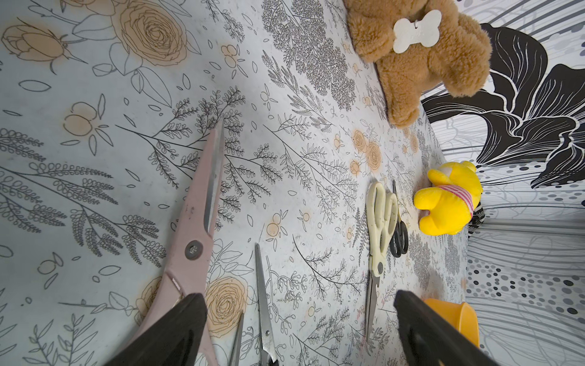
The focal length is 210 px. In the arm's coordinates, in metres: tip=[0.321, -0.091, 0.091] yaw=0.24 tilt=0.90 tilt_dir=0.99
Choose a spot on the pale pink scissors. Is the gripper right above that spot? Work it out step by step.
Pale pink scissors: pixel (196, 222)
Spot straight below the gripper: (222, 264)
Offset right in the image ≈ -0.022 m
Offset up in the image ≈ 0.031 m
Image right, in the arm's axes = (cos(yaw), sin(yaw)) = (cos(0.24), sin(0.24)) = (0.971, 0.238)
Image up, in the arm's axes = (-sin(yaw), cos(yaw)) = (-0.238, 0.971)
Move = offset right * image right + offset up * image up = -0.022 * (0.971, 0.238) + 0.031 * (-0.238, 0.971) = (-0.029, 0.025) m
New position = tip + move = (0.321, -0.091) + (-0.029, 0.025) = (0.292, -0.066) m
Length of the move = sqrt((-0.029)^2 + 0.025^2) = 0.038 m
Lined up (within 0.02 m)? 0.038 >= 0.02, so no
